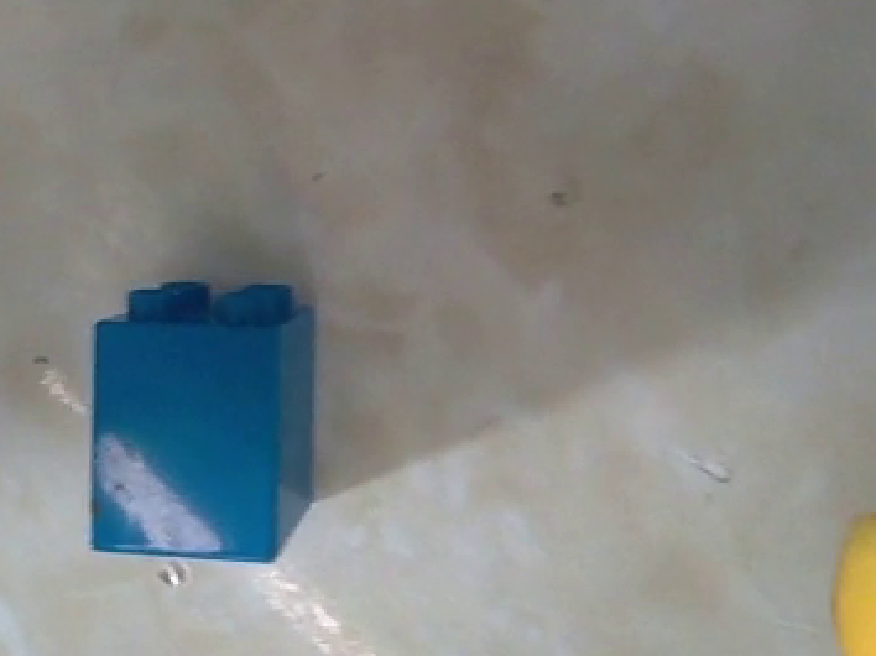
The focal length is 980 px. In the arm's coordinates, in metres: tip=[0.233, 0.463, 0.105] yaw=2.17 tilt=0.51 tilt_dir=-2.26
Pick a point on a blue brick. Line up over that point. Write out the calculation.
Blue brick: at (201, 456)
Where the gripper would land: (457, 400)
Error right in the picture: about -0.040 m
Error up in the picture: about -0.005 m
Picture right, in the arm's axes = (cos(yaw), sin(yaw)) = (cos(2.17), sin(2.17)) = (-0.564, 0.826)
Picture up, in the arm's axes = (-sin(yaw), cos(yaw)) = (-0.826, -0.564)
Move = error right * picture right + error up * picture up = -0.040 * (-0.564, 0.826) + (-0.005) * (-0.826, -0.564) = (0.027, -0.030) m
Target = tip + move = (0.233, 0.463) + (0.027, -0.030) = (0.260, 0.433) m
Distance to move = sqrt(0.027^2 + (-0.030)^2) = 0.040 m
Lined up already (within 0.02 m)? 0.040 >= 0.02, so no
